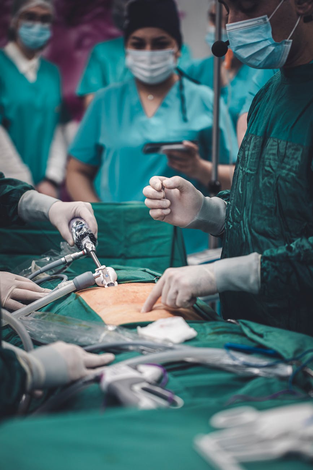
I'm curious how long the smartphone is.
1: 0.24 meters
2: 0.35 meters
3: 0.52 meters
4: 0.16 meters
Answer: 4
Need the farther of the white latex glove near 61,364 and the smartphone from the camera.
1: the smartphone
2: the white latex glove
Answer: 1
